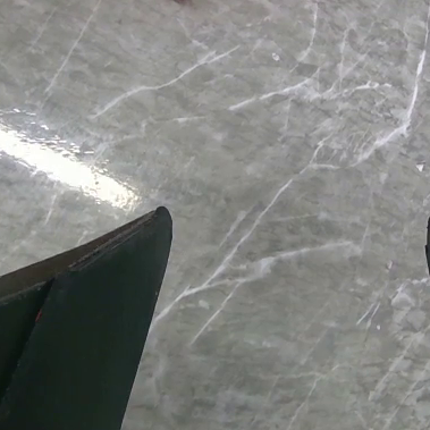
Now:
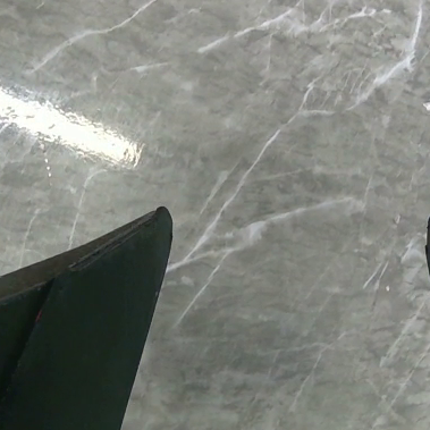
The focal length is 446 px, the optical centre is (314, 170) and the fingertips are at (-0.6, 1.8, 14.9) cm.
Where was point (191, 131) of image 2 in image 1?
[218, 174]
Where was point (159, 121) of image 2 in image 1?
[192, 164]
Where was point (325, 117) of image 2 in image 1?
[331, 171]
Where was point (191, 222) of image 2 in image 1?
[211, 253]
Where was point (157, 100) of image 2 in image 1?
[192, 147]
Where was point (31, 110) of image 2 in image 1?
[90, 148]
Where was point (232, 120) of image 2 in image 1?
[252, 168]
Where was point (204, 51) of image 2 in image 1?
[234, 109]
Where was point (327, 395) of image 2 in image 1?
[319, 423]
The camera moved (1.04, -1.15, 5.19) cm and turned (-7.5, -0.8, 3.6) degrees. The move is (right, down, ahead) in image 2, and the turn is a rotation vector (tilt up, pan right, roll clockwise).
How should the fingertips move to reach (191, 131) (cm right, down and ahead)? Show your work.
Same point in image 1: (218, 174)
Lens distortion: small
With the camera's turn undone = (218, 174) rotated by (7.5, 0.8, -3.6) degrees = (222, 121)
Disparity in x = 222 - 191 = 31 px
Pixels from centre = 222 - 314 = -92 px
Depth = (focal length × move right - pixels from centre × move ahead) / disparity = (446 × 1.04 - (-92) × 5.19) / 31 = (463.84 - (-477.48)) / 31 = 941.32 / 31 = 30.4 cm
Right of the camera = (x - centre x) × depth / focal length = (191 - 314) × 30.4 / 446 = -8.4 cm
Down from the camera = (y - centre y) × depth / focal length = (131 - 170) × 30.4 / 446 = -2.7 cm
From the fingertips = (right, down, depth) - fingertips = (-8.4, -2.7, 30.4) - (-0.6, 1.8, 14.9) = (-7.8, -4.5, 15.5) cm
Between the fingers? no
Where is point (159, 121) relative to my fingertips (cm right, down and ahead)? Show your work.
Same point in image 1: (192, 164)
Lens distortion: small
With the camera's turn undone = (192, 164) rotated by (7.5, 0.8, -3.6) degrees = (196, 113)
Disparity in x = 196 - 159 = 37 px
Pixels from centre = 196 - 314 = -118 px
Depth = (focal length × move right - pixels from centre × move ahead) / disparity = (446 × 1.04 - (-118) × 5.19) / 37 = (463.84 - (-612.42)) / 37 = 1076.26 / 37 = 29.1 cm
Right of the camera ≈ -10.3 cm
Down from the camera ≈ -3.3 cm
From the fingertips = (right, down, depth) - fingertips = (-10.3, -3.3, 29.1) - (-0.6, 1.8, 14.9) = (-9.7, -5.1, 14.2) cm
Between the fingers? no
